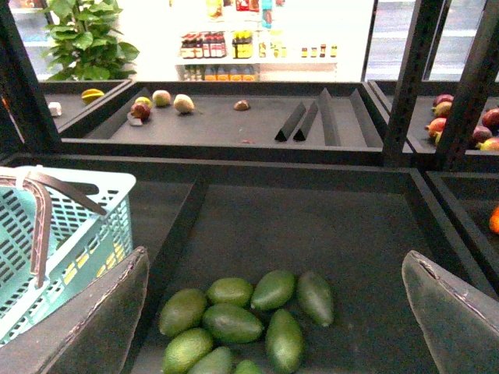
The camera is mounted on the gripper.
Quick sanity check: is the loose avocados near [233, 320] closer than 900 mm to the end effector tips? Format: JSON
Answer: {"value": true}
